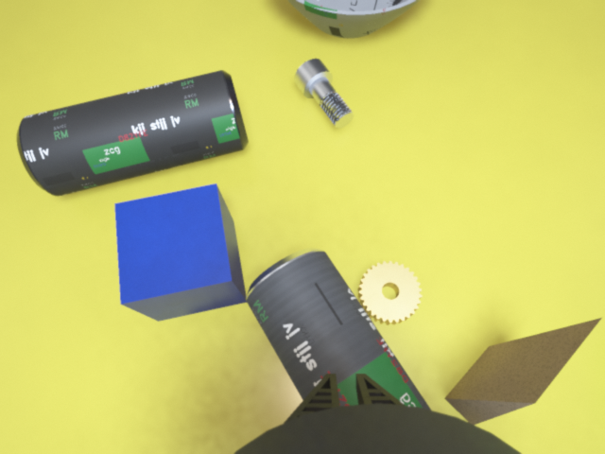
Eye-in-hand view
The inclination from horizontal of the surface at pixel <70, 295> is 0 degrees.
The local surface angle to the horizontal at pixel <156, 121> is 27 degrees.
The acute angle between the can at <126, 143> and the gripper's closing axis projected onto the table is 16 degrees.
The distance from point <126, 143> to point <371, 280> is 170 millimeters.
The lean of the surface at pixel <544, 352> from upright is 0 degrees.
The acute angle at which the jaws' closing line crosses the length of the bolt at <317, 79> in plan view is 59 degrees.
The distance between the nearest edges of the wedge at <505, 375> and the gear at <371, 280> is 44 millimeters.
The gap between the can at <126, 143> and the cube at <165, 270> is 36 millimeters.
